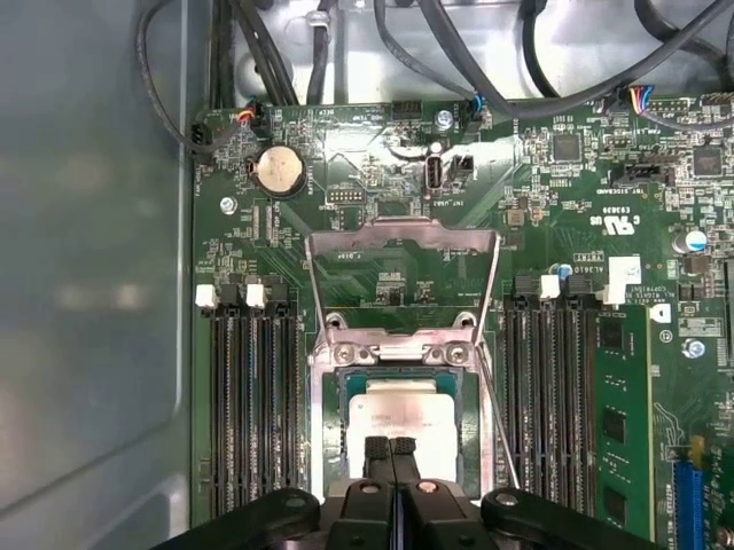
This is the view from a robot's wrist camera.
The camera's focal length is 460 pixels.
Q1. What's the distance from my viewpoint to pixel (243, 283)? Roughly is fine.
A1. 0.20 m.

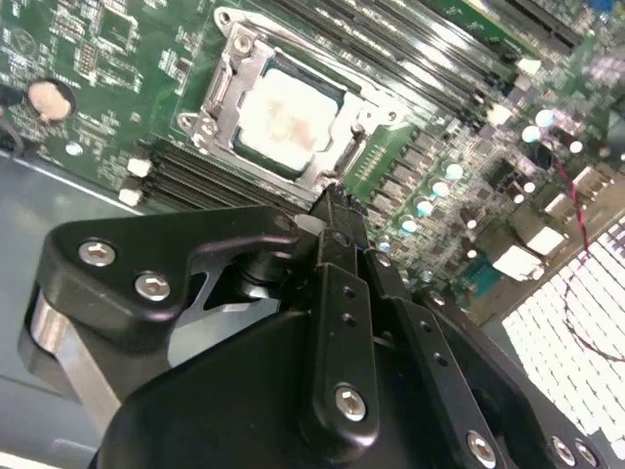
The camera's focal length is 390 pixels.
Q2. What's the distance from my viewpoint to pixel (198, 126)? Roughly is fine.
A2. 0.20 m.

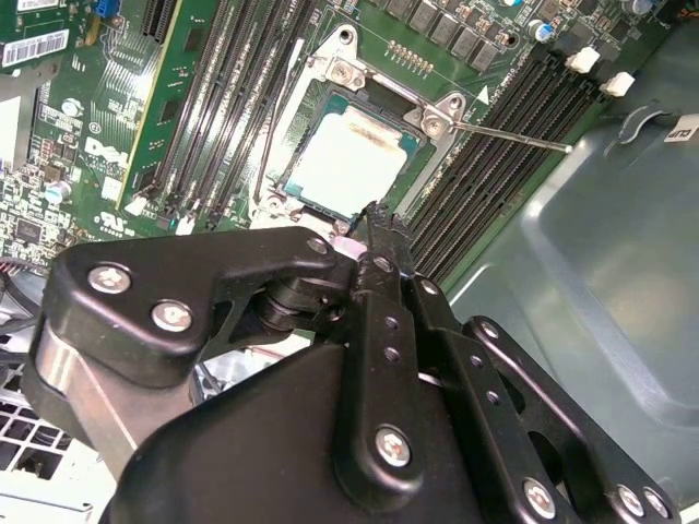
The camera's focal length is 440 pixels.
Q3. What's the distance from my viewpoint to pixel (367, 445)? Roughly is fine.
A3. 0.06 m.

